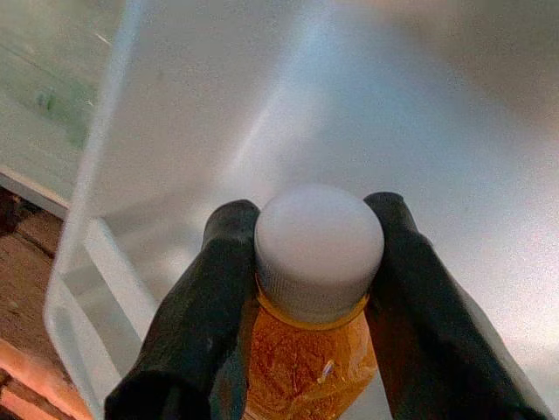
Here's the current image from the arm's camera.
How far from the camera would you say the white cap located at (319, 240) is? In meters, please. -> 0.071m
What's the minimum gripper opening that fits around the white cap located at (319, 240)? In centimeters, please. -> 2.5cm
